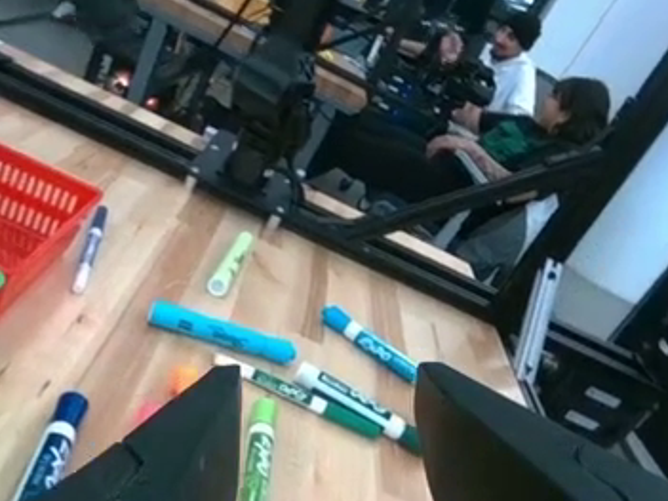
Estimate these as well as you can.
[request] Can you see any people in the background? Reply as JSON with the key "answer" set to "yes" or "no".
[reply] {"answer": "yes"}
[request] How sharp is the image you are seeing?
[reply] The image is somewhat soft and blurry, lacking fine detail.
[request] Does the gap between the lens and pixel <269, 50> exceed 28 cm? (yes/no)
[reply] yes
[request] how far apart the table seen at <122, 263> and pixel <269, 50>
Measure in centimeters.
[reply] approximately 29.0 cm
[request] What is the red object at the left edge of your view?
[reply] A red plastic basket
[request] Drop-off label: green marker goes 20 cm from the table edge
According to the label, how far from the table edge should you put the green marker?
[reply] 20 cm
